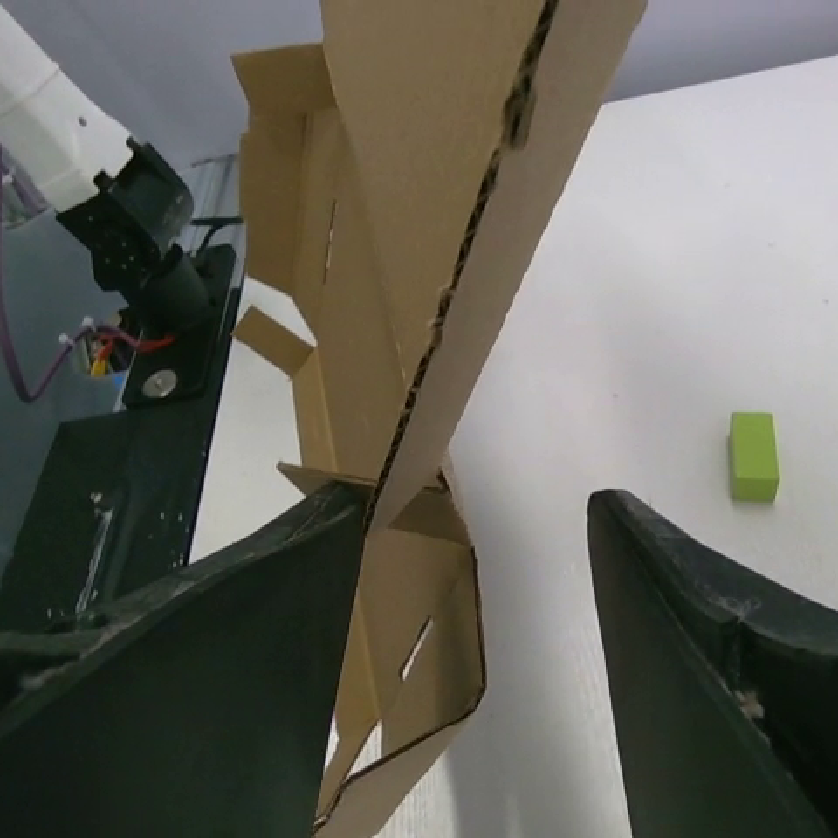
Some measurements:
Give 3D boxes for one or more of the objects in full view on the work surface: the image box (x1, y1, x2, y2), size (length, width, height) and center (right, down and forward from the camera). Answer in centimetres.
green block: [730, 412, 780, 503], [5.1, 2.6, 2.5], [20.1, 2.4, 39.9] cm

